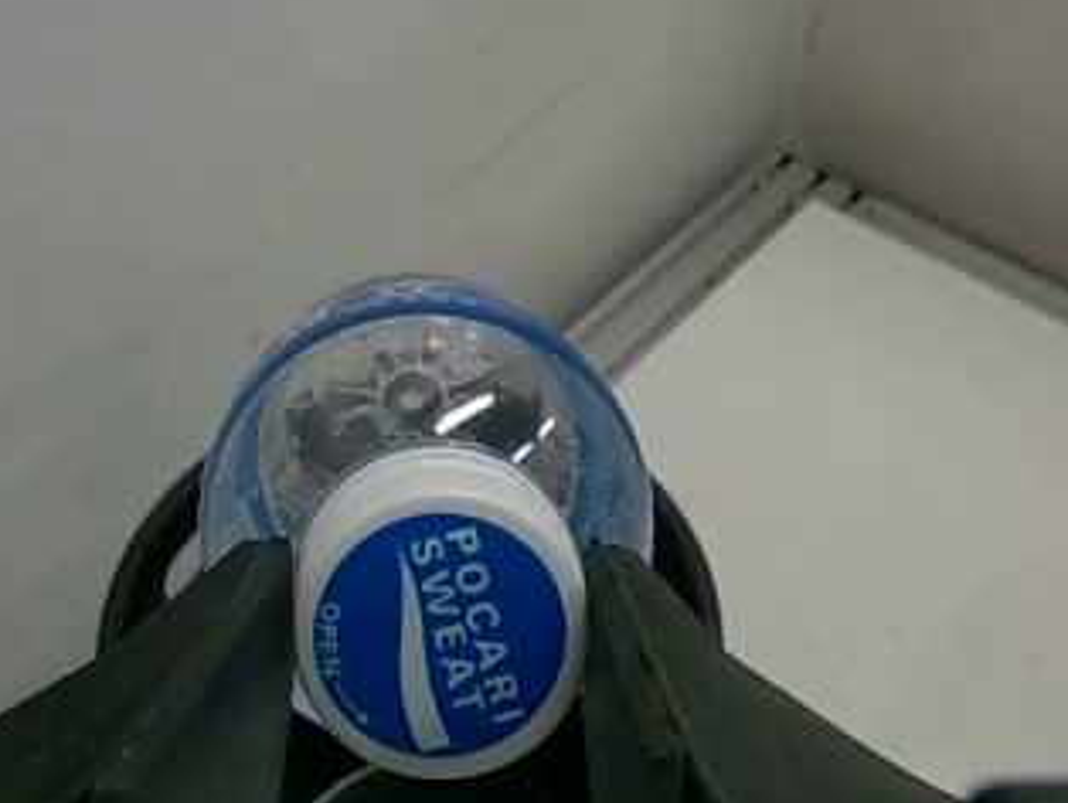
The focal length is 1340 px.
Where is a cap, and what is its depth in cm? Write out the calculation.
Pixel: (443, 610)
Edge pixels: (440, 447), (440, 777)
Apparent size = 777 - 447 = 330 px
Actual size ≈ 3.3 cm
Depth = focal length × actual size / apparent size = 1340 × 3.3 / 330 = 13.4 cm
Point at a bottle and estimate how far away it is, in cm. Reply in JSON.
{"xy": [443, 457], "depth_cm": 13.6}
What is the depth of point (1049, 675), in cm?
67.6
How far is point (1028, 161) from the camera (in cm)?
89.7
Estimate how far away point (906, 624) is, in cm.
69.6
